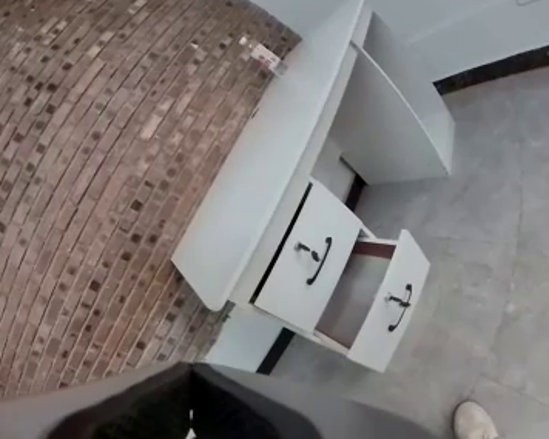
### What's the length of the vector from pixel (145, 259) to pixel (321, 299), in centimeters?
~70.3 cm

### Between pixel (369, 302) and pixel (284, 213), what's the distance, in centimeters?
~40.5 cm

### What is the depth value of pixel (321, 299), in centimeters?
~55.6 cm

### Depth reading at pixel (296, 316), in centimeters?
~52.0 cm

